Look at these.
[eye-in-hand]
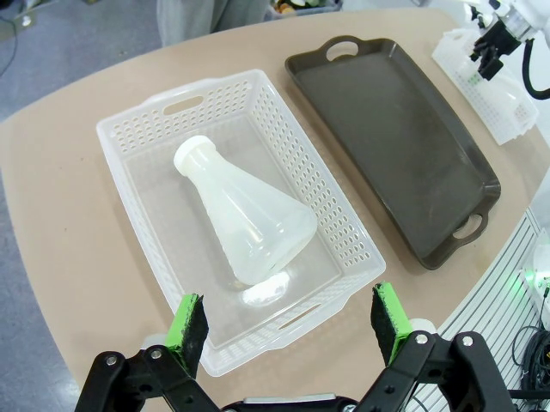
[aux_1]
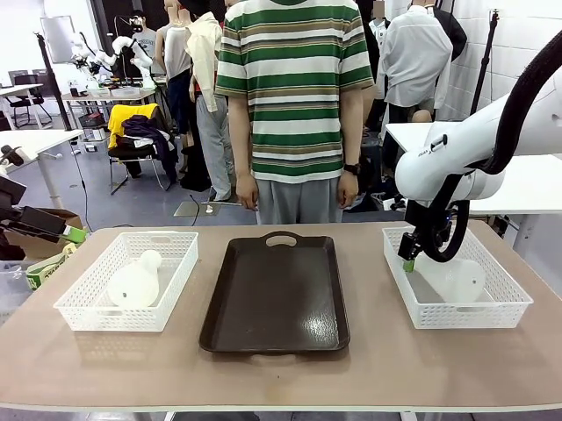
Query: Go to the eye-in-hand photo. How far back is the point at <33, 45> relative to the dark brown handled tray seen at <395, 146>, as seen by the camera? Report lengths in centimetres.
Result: 83.6
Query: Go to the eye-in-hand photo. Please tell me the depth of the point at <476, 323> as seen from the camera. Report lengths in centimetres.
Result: 56.4
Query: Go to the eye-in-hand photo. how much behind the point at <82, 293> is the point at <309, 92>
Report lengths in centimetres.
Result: 13.7
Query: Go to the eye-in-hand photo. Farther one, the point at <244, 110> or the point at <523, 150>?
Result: point at <523, 150>
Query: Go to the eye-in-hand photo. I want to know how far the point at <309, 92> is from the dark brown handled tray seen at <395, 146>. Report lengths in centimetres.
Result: 16.5
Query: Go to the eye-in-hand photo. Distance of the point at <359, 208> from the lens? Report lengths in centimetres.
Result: 42.5
